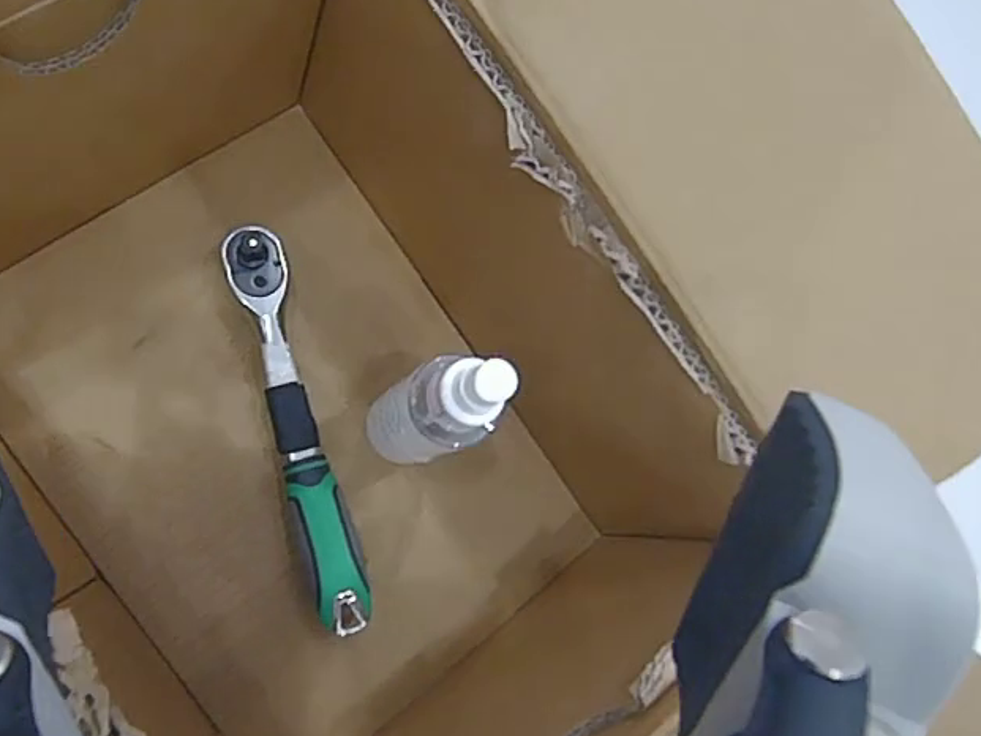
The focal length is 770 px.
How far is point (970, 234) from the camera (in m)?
0.267
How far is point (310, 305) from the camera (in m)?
0.396
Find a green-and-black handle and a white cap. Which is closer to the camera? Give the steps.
Green-and-black handle: at (296, 454), depth: about 36.6 cm
White cap: at (490, 384), depth: about 27.6 cm
Compare the depths: 27.6 < 36.6
Closer: white cap
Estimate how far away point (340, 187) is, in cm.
40.9
